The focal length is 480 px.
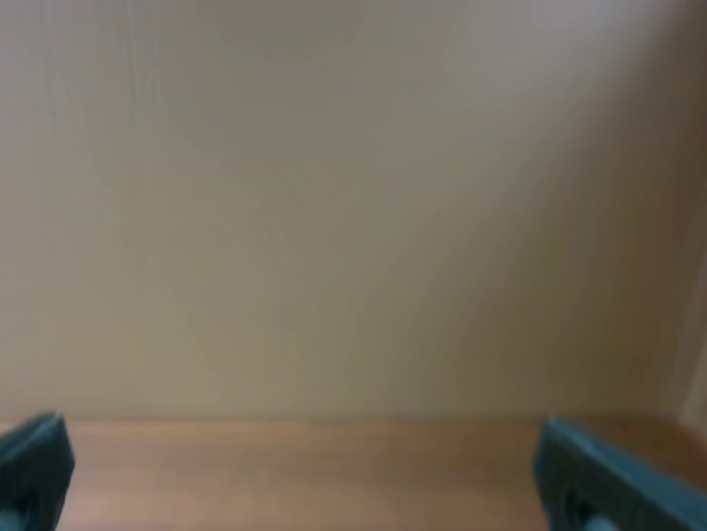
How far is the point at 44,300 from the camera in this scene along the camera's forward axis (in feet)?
1.95

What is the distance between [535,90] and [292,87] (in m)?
0.28

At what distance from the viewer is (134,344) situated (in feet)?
2.07

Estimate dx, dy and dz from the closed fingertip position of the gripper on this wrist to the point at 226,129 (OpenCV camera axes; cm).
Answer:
(-13.8, -19.2, 44.6)

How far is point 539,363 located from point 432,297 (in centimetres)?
19.2

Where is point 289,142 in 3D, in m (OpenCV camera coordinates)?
(-0.076, -0.144, 0.553)

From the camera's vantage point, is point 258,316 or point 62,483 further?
point 258,316

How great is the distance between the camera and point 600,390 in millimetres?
727

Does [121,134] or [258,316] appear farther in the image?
[258,316]

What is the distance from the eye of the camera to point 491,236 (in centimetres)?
62.3

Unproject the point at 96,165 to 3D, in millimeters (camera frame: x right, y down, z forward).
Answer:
(-306, -119, 538)

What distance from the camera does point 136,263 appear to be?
587mm

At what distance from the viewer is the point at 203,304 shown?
618 millimetres

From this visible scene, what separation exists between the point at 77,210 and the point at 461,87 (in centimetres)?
47.9

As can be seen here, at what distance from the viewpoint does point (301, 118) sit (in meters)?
0.55

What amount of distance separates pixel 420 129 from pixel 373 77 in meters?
0.08

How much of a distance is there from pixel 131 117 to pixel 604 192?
1.882ft

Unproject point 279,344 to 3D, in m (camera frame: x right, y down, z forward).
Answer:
(-0.103, 0.108, 0.651)

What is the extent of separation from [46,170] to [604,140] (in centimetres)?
66.5

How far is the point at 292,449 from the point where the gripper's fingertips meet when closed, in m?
0.59

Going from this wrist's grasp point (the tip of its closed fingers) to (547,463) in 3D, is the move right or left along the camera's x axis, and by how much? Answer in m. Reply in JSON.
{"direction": "right", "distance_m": 0.047}

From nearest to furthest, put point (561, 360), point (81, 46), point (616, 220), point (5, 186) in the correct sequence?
point (81, 46) < point (5, 186) < point (616, 220) < point (561, 360)

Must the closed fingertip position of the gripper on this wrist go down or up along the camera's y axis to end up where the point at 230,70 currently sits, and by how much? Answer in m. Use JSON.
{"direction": "up", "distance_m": 0.252}

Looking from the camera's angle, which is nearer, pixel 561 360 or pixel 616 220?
pixel 616 220

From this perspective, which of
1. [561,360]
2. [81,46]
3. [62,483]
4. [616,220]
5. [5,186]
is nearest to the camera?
[62,483]

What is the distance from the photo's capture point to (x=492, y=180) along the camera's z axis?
59.6 cm

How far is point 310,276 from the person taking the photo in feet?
2.03
